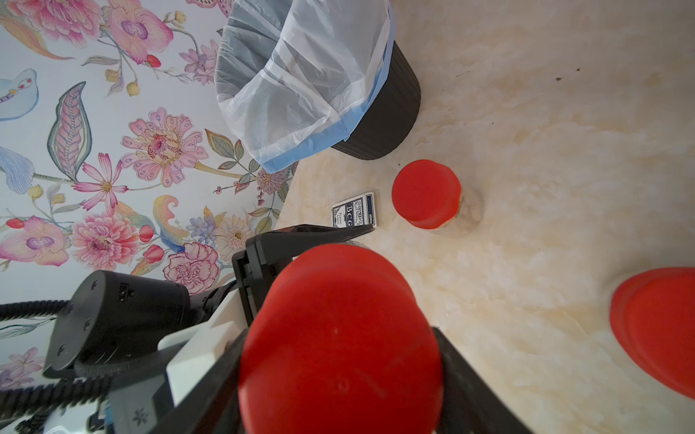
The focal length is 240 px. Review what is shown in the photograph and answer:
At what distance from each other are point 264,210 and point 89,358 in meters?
0.597

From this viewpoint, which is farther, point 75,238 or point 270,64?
point 75,238

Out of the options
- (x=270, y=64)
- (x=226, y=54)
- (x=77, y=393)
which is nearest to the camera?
(x=77, y=393)

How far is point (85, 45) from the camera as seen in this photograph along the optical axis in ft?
1.339

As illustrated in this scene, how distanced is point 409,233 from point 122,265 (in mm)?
622

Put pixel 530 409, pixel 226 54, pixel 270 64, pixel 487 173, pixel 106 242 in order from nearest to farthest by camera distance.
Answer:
pixel 270 64
pixel 530 409
pixel 487 173
pixel 226 54
pixel 106 242

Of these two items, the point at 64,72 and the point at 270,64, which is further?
the point at 64,72

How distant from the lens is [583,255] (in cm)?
25.9

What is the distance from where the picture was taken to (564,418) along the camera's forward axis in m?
0.247

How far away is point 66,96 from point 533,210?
733mm

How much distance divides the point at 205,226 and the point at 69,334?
518mm

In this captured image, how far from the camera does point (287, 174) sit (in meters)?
0.738

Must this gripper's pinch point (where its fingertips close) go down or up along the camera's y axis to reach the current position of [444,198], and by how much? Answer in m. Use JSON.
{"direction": "up", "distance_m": 0.060}

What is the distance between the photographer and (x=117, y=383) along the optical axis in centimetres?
9.9

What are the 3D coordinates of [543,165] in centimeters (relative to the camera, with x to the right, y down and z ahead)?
(25.0, -4.8, 29.6)

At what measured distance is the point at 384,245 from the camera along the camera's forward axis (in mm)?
428

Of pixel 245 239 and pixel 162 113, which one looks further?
pixel 245 239

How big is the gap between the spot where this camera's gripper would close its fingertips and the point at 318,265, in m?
0.034

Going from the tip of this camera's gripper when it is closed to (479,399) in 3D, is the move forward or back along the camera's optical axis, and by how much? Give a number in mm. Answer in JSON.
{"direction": "back", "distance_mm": 34}

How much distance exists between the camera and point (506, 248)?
0.306 m

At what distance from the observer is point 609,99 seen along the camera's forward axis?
0.267 m

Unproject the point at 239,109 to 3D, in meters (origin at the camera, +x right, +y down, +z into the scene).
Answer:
(-0.115, -0.106, 0.279)

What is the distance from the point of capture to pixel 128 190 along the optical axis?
508 mm

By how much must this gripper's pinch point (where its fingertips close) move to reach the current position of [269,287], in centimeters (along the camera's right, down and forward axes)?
(-5.0, 0.1, 7.6)

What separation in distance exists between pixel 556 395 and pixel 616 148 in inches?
9.85

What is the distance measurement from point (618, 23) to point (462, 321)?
371 mm

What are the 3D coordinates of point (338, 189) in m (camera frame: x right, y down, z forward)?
(-0.002, -0.039, 0.537)
